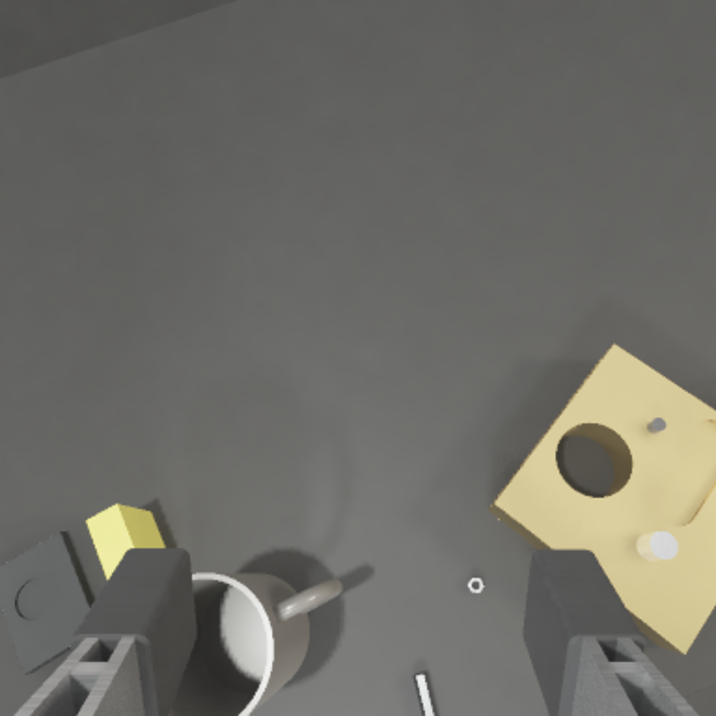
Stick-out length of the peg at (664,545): 24 mm
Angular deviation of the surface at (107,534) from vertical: 90°
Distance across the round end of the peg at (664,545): 17 mm
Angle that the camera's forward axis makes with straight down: 21°
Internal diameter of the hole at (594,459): 52 mm
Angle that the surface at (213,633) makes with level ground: 0°
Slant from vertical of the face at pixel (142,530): 0°
